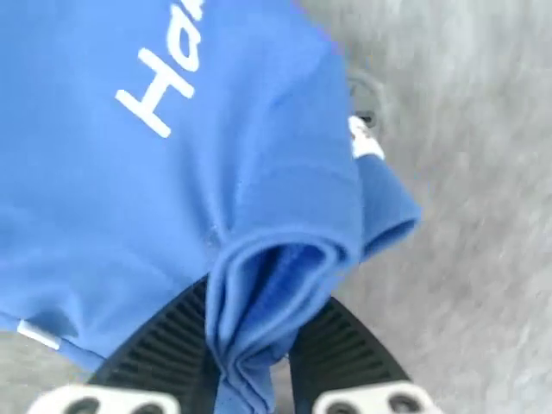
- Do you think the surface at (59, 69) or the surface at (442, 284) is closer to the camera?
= surface at (59, 69)
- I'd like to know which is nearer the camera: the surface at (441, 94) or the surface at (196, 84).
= surface at (196, 84)
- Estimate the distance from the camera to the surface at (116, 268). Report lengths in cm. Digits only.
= 15.1
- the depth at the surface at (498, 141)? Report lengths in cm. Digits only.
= 16.3
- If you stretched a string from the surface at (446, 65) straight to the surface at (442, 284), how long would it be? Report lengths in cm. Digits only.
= 10.1
